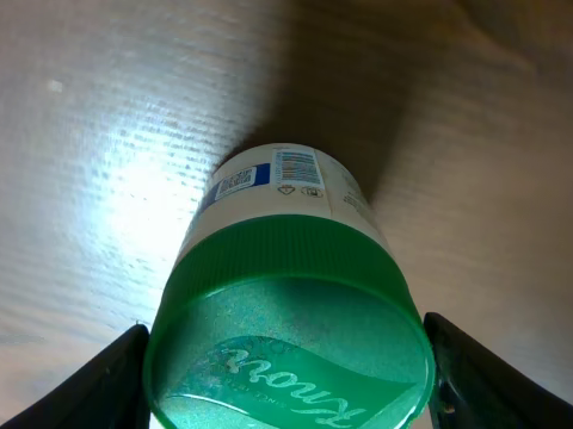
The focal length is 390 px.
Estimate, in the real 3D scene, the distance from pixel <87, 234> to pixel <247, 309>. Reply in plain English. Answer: The distance is about 11.5 cm.
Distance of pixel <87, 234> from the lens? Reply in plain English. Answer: Roughly 16.2 cm.
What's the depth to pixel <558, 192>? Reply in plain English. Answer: Its depth is about 16.1 cm.
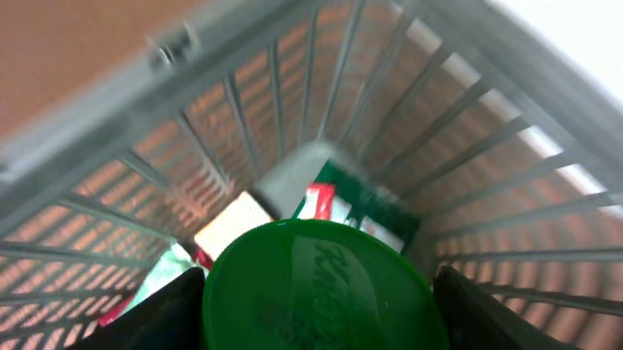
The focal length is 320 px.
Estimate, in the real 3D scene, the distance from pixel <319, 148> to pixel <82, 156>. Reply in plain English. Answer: The distance is about 28.4 cm.
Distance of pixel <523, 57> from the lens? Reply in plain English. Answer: Roughly 19.1 cm.
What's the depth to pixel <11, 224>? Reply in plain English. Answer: Its depth is about 15.1 cm.
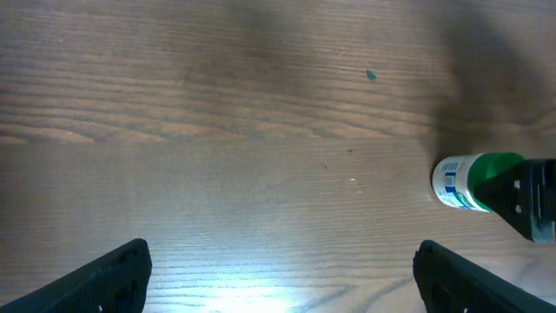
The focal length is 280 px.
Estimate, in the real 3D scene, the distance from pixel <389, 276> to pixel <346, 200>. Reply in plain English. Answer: The distance is about 11.0 cm.
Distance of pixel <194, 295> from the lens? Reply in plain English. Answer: Roughly 30.2 cm.
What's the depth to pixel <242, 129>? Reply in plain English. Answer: Its depth is about 32.7 cm.
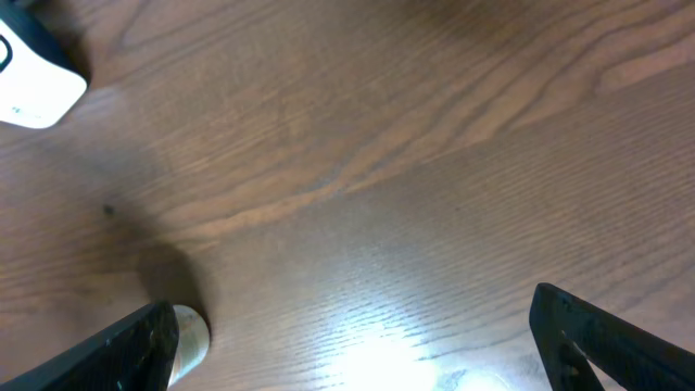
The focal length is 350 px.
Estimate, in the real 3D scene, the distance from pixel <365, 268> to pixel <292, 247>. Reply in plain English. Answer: The distance is about 7.3 cm.
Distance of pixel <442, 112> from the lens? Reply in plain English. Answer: Roughly 30.3 cm.
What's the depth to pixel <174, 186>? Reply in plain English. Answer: Its depth is about 37.2 cm.
